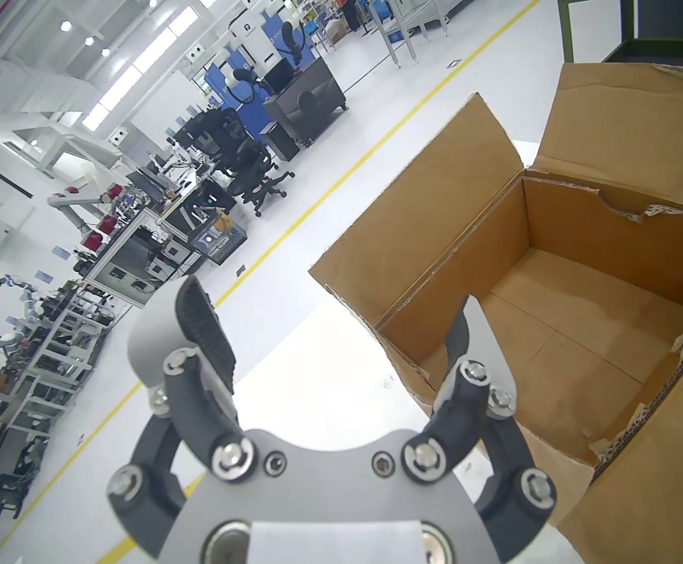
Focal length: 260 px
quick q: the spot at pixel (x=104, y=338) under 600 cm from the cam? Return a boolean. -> true
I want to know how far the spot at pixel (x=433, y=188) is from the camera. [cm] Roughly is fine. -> 31 cm
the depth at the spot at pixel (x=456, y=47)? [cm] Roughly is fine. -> 256 cm
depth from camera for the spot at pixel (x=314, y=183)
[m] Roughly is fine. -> 2.67 m
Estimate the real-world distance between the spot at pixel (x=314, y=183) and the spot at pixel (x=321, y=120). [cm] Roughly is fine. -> 132 cm
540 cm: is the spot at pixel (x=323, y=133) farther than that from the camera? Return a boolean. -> false
